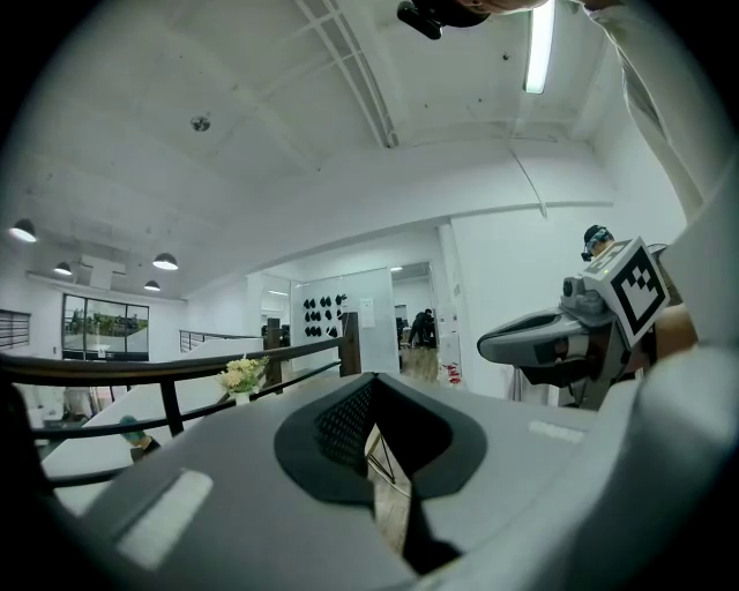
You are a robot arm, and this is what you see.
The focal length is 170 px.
Between pixel (383, 261) and pixel (334, 148), the more distant from the lens is pixel (383, 261).
Relative to the camera, pixel (445, 348) sits at a depth of 2.51 metres.
As far as I can tell, pixel (234, 322) is 3.10 metres from the camera.
From the lens, pixel (259, 174) is about 2.34 metres away.
Relative to the camera, pixel (271, 342) sits at a depth of 2.38 metres.
Pixel (259, 174) lies at a distance from pixel (383, 261) of about 3.01 metres.
The camera sees pixel (273, 219) at a depth of 2.57 metres.
The straight-line distance between pixel (334, 148) and pixel (271, 342) is 3.09 metres.
